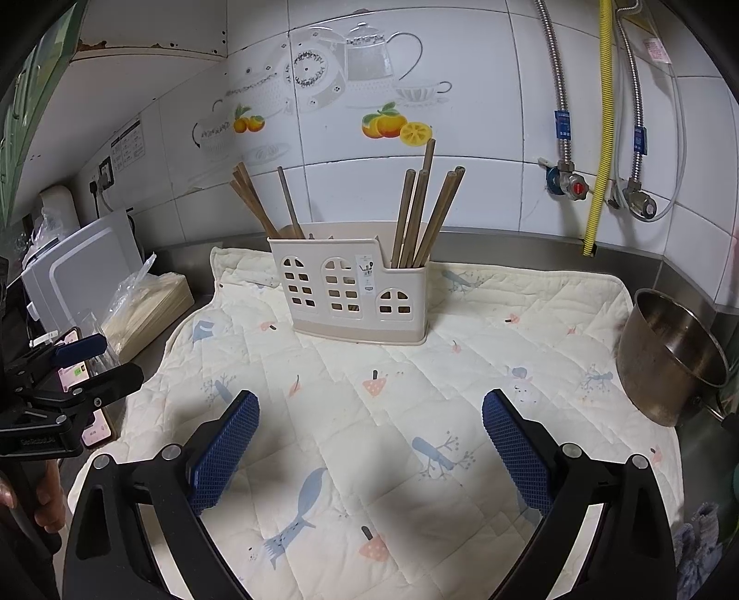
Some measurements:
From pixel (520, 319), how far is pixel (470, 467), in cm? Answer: About 24.4 centimetres.
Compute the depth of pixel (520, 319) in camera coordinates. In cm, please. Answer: 37.2 centimetres.
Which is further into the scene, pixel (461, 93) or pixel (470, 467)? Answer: pixel (461, 93)
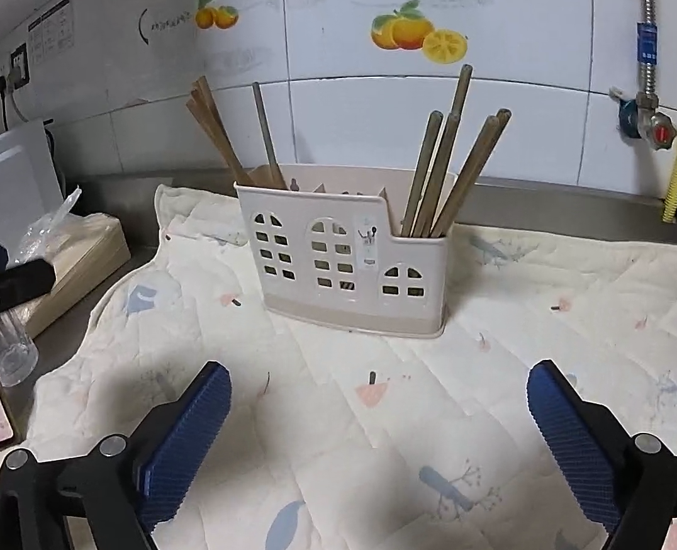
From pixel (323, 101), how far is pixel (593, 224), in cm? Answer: About 33.1 centimetres.
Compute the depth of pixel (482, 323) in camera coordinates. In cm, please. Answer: 36.3 centimetres.
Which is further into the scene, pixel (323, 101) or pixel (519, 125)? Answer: pixel (323, 101)
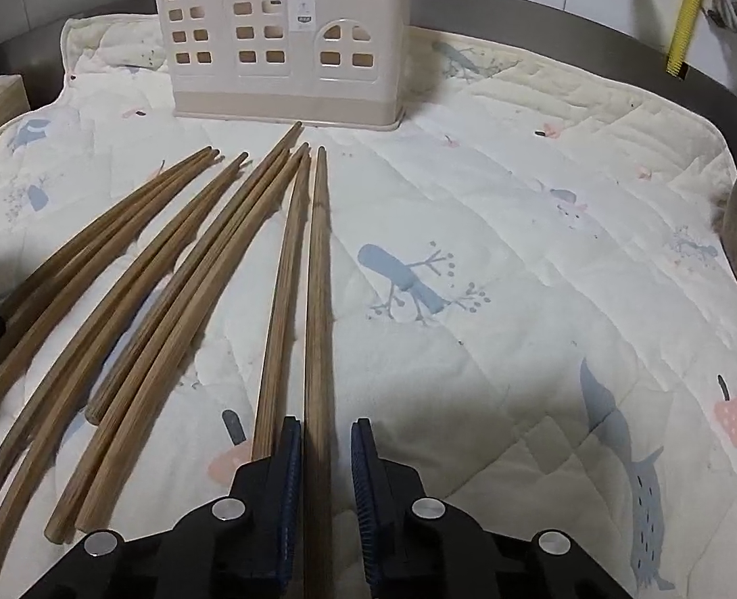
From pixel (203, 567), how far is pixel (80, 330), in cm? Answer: About 12.8 centimetres.
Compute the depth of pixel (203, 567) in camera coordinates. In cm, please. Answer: 5.3 centimetres.
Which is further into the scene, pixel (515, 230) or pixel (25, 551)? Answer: pixel (515, 230)
